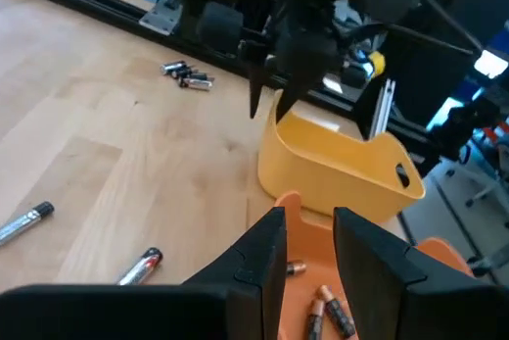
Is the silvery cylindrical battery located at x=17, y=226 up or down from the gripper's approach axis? down
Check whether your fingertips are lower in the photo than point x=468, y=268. no
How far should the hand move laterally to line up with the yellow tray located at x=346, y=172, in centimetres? right 6.0 cm
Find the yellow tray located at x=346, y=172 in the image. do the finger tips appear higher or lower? lower
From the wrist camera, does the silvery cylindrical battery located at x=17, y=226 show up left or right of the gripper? left
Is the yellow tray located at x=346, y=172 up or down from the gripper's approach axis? down
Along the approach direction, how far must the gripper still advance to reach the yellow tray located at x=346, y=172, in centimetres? about 22.2 cm
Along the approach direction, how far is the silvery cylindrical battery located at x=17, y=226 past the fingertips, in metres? about 0.102 m
